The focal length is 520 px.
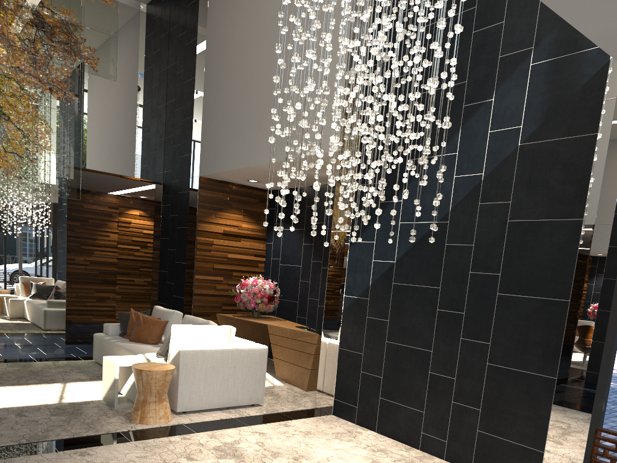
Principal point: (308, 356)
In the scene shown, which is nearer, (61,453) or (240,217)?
(61,453)

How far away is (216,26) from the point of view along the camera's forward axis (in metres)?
7.35

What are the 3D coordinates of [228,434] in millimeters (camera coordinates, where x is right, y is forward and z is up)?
(-723, 4673, -706)

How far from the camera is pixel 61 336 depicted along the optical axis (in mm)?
8367

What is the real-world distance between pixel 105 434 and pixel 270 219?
17.4 feet

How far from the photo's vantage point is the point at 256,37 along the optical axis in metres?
6.57

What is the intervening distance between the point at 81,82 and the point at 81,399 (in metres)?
4.57

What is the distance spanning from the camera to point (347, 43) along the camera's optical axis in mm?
3046

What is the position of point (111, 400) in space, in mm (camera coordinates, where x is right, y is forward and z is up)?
(-1975, 5215, -444)

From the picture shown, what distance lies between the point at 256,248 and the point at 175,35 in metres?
3.61

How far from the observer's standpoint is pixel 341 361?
5.52 metres

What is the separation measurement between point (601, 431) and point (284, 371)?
438 centimetres

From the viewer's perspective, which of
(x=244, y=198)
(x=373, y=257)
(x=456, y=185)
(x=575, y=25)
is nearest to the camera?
(x=575, y=25)

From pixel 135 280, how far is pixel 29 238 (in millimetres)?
4044

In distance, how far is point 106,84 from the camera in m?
8.11

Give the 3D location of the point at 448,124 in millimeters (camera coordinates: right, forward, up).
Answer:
(922, 3418, 1525)

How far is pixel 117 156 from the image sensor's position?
841 cm

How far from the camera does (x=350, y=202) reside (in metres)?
5.34

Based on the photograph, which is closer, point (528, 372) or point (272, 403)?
point (528, 372)

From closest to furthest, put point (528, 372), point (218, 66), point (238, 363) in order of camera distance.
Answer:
point (528, 372), point (238, 363), point (218, 66)

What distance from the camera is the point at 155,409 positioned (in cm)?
478

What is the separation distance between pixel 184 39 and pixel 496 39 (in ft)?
19.4

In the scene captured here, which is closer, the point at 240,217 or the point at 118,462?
the point at 118,462
